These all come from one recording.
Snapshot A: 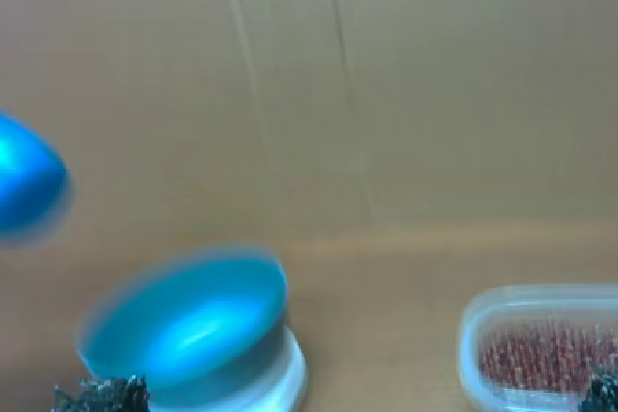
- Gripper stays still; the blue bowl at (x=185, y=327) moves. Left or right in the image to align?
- Right.
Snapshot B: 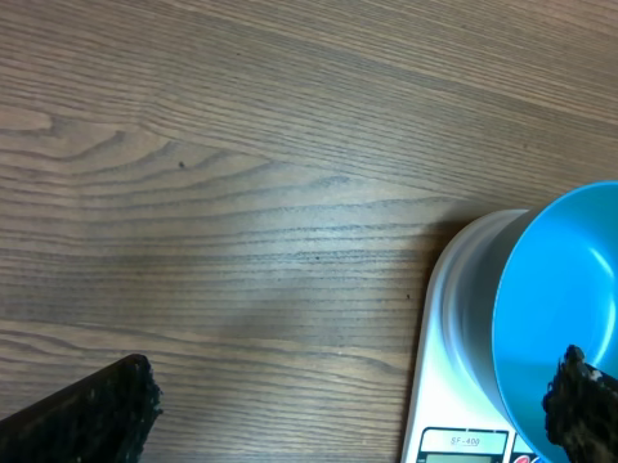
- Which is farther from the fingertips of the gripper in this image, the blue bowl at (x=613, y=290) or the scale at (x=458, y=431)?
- The blue bowl.
